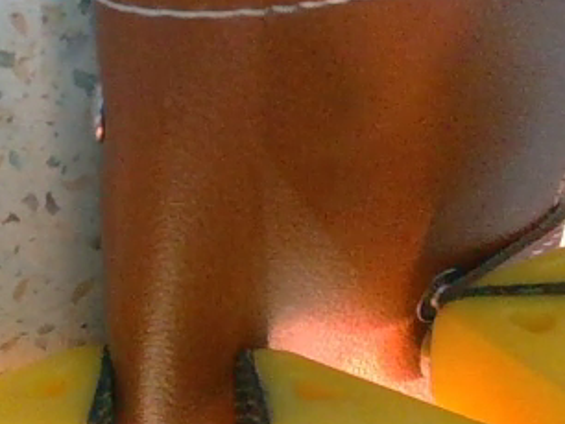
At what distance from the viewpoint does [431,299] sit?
0.105 m

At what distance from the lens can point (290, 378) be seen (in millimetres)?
82

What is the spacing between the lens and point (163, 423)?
86 mm

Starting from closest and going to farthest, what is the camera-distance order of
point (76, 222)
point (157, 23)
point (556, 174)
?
point (157, 23) < point (76, 222) < point (556, 174)

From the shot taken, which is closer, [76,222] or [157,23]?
[157,23]

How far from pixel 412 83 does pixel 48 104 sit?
39mm

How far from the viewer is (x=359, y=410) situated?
7.6 centimetres

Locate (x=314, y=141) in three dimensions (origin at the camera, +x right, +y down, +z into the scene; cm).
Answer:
(0.3, -0.7, 7.4)

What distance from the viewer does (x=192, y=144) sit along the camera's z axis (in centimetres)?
6.6

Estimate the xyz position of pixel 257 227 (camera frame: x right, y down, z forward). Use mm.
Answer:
(-3, 2, 77)

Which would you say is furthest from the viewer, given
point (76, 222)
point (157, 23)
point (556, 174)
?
point (556, 174)

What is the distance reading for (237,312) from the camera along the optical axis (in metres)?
0.083

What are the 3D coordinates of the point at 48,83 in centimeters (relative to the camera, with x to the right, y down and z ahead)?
(-2.4, -1.3, 7.2)

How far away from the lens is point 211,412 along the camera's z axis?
0.296 ft

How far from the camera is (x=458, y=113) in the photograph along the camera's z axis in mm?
87

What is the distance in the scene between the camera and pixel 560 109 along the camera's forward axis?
101 millimetres

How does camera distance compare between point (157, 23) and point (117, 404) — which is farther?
point (117, 404)

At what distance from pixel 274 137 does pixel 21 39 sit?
0.089 ft

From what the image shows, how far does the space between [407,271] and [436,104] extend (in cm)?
2.5

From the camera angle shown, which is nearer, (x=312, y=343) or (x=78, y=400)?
(x=78, y=400)

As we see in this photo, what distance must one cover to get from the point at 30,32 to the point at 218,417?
5.2cm

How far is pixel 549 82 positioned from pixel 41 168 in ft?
0.210
